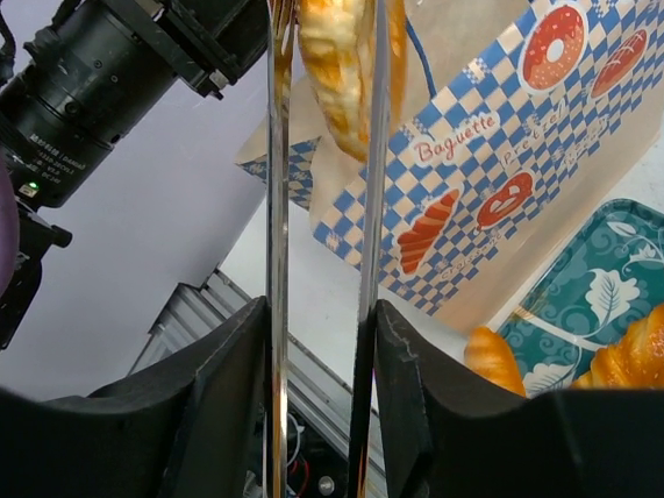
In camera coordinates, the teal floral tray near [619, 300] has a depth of 41.1 cm.
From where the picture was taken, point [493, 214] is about 35.0 cm away.
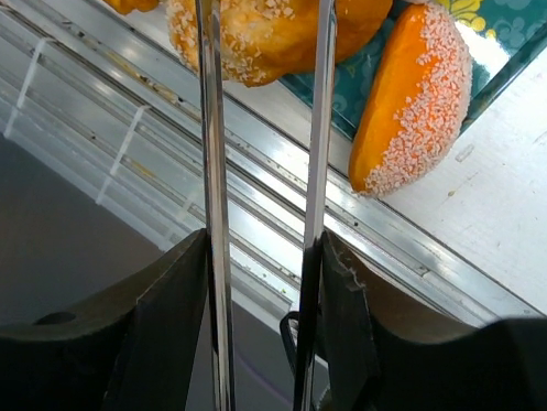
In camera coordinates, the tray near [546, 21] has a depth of 24.9 cm.
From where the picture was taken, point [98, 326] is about 6.8 cm away.
